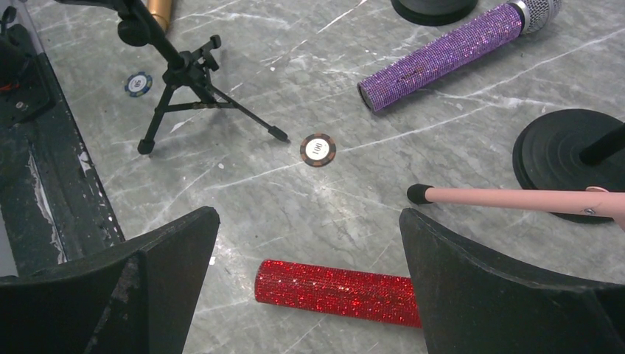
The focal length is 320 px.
> distance from camera to the round-base stand located at (569, 138)?
1. 946mm
2. 537mm
3. 305mm
3
> Judging by the image, how wide do you think the poker chip located at (318, 147) is?
1. 40mm
2. 109mm
3. 66mm
4. 178mm
1
> Not the pixel distance, the real one: how far is the black shock-mount stand located at (139, 31) from the round-base stand located at (569, 138)?
1. 400mm
2. 1846mm
3. 859mm
1
